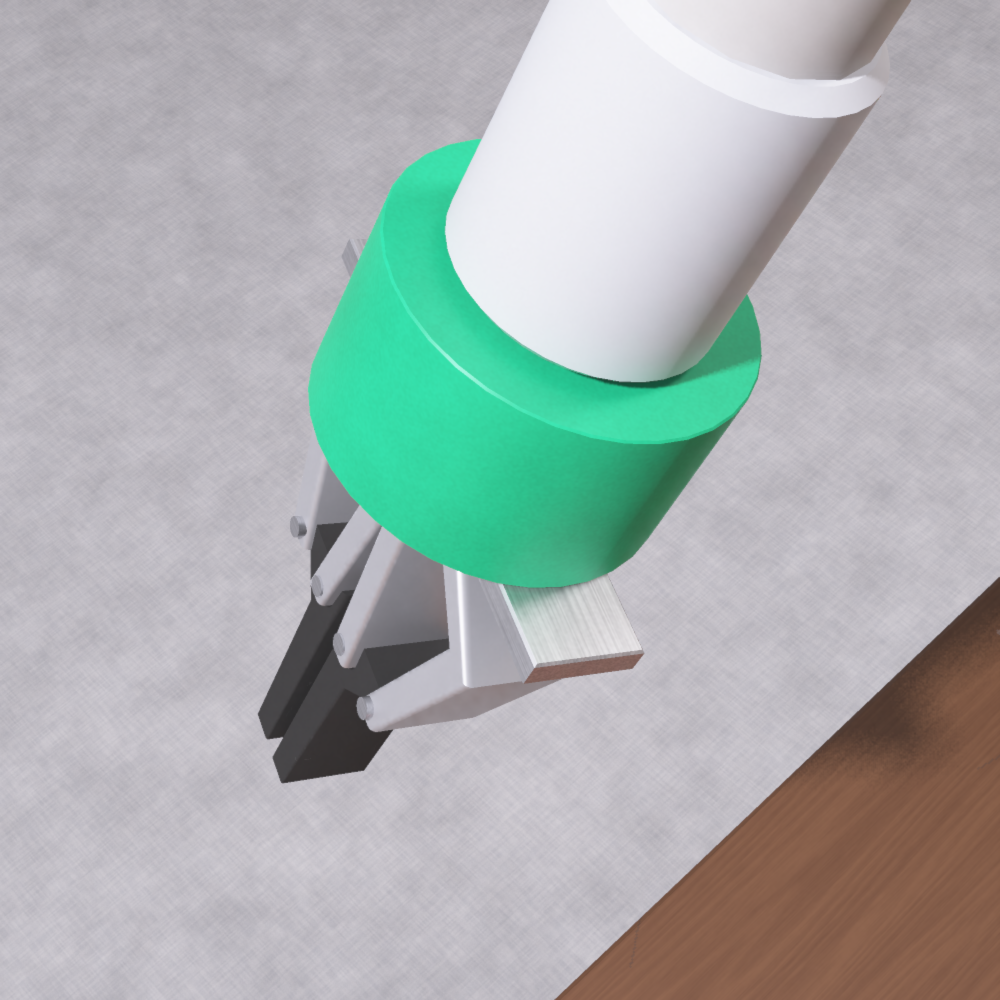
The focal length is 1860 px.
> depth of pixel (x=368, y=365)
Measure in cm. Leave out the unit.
30
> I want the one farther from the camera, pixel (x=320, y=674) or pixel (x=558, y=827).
pixel (x=558, y=827)
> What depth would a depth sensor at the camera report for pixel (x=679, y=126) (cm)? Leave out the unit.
26
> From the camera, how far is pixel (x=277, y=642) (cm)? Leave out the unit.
166
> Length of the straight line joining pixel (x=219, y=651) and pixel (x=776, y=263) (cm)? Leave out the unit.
68
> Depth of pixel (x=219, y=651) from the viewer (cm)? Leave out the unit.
166
